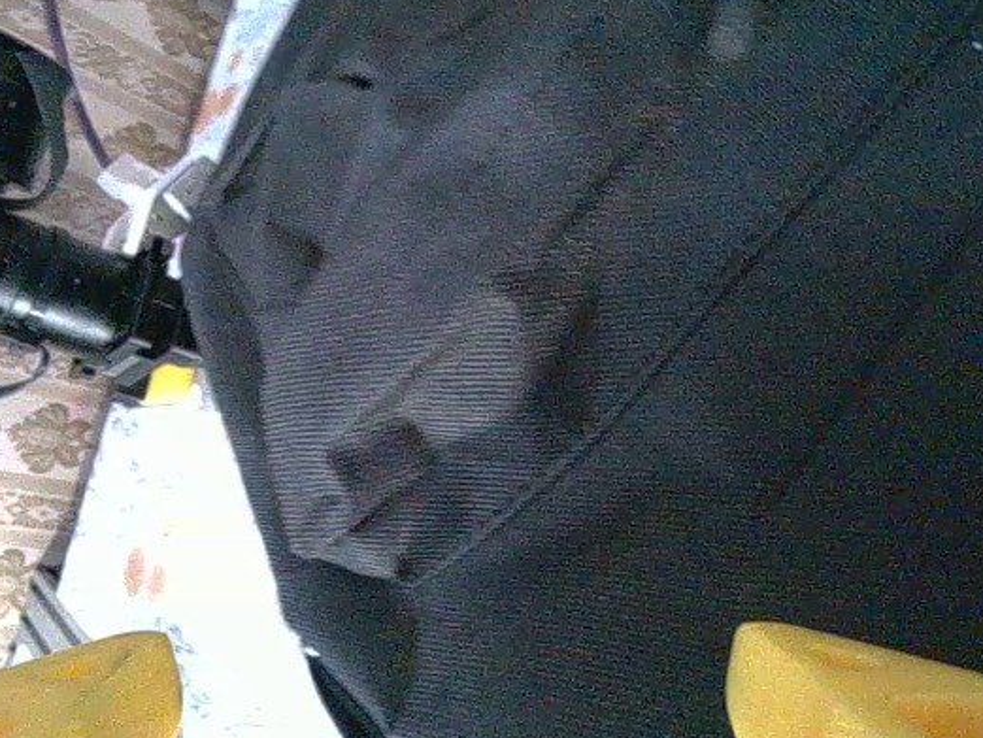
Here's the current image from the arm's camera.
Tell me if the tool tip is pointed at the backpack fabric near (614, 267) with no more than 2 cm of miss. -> No
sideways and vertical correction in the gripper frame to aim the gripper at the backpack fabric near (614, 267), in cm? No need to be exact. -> 3 cm right; 3 cm up
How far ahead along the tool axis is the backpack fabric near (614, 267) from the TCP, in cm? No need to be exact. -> 7 cm
